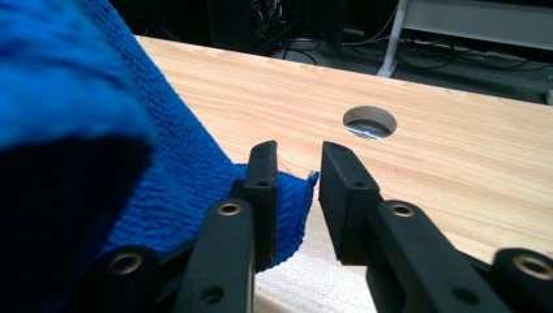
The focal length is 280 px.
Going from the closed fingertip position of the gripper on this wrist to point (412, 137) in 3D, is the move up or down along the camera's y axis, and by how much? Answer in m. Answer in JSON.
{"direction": "up", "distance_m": 0.023}

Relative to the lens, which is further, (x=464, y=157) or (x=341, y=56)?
(x=341, y=56)

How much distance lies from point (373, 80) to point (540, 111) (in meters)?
0.156

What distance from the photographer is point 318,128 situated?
26.7cm

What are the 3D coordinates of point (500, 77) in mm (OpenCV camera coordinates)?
(1129, -397, 1416)

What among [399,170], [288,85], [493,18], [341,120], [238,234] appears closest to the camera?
[238,234]

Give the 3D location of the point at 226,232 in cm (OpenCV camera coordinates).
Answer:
(-1.1, 1.6, 6.1)

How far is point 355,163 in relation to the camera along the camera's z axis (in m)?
0.088

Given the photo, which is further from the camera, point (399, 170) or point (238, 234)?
point (399, 170)

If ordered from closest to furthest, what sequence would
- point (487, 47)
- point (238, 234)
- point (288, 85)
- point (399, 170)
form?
point (238, 234)
point (399, 170)
point (288, 85)
point (487, 47)

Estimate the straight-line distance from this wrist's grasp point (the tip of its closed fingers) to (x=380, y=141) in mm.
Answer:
162

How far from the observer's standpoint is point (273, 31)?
164.8 cm

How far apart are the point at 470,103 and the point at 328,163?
0.263 meters

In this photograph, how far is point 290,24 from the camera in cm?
173.5

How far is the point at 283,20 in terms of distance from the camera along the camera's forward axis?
5.545 ft

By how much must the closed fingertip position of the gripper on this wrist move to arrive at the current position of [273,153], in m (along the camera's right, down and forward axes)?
(-0.010, -0.008, -0.015)

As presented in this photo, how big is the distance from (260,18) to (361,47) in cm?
64.0

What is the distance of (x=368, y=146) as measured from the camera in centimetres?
24.7

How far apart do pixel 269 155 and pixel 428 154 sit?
0.192 m

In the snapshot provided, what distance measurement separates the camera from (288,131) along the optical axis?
0.268 metres

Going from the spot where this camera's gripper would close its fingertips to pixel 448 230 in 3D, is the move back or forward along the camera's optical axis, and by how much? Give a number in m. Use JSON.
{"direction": "forward", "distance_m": 0.075}

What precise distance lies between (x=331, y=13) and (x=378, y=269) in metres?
1.550

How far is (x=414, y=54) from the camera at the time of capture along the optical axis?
5.308ft

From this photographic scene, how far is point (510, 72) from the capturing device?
1.441m

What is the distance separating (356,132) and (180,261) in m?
0.225

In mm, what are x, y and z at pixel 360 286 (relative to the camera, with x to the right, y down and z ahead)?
(50, 77, 166)

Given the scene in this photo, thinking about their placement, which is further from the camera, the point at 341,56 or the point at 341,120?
the point at 341,56
